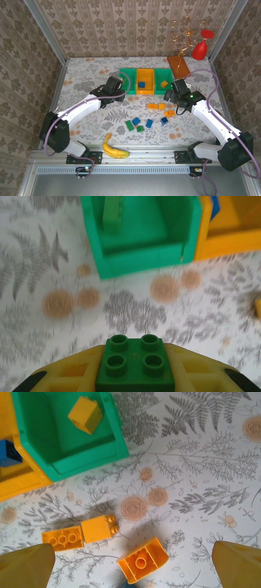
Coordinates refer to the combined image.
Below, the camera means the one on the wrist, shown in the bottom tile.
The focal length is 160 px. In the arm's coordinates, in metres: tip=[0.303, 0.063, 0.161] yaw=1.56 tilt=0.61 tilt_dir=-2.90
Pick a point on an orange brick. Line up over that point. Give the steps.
Orange brick: pixel (85, 414)
Going straight down, the gripper lands at: (150, 528)
Offset right in the picture ≈ -0.088 m
Offset up in the picture ≈ 0.169 m
Picture right, in the arm's axes = (cos(yaw), sin(yaw)) = (cos(1.56), sin(1.56)) = (0.011, 1.000)
Picture up, in the arm's axes = (-sin(yaw), cos(yaw)) = (-1.000, 0.011)
Move = offset right * picture right + offset up * picture up = -0.088 * (0.011, 1.000) + 0.169 * (-1.000, 0.011) = (-0.170, -0.086) m
Goal = tip + move = (0.303, 0.063) + (-0.170, -0.086) = (0.133, -0.023) m
Length of the move = sqrt((-0.170)^2 + (-0.086)^2) = 0.191 m
Already lined up (within 0.02 m)? 0.191 >= 0.02, so no
